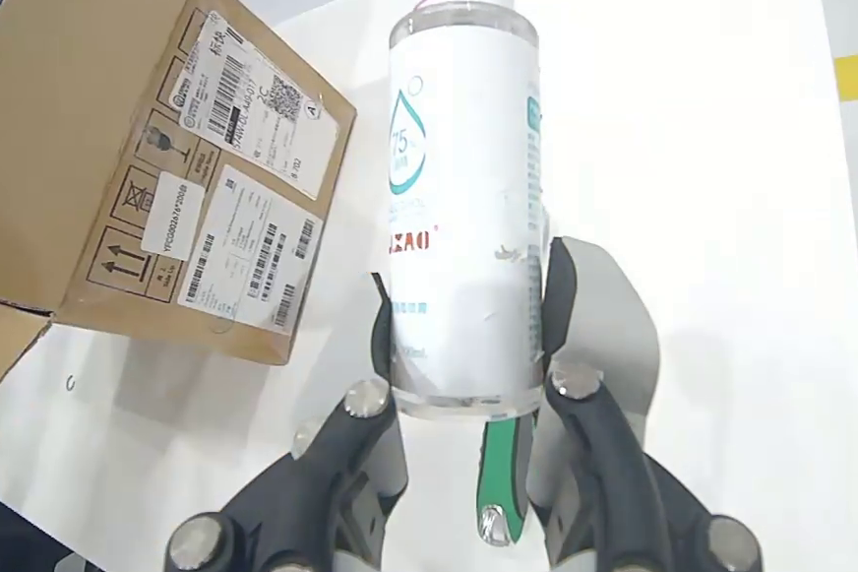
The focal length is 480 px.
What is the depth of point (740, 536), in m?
0.066
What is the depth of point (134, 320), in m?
0.270
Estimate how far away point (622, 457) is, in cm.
7.3
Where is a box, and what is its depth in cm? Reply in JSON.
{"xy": [130, 159], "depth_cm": 26.5}
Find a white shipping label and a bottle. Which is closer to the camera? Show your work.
White shipping label: at (248, 268), depth ~ 33.7 cm
Bottle: at (466, 211), depth ~ 10.3 cm
Comparison: 10.3 < 33.7
Closer: bottle
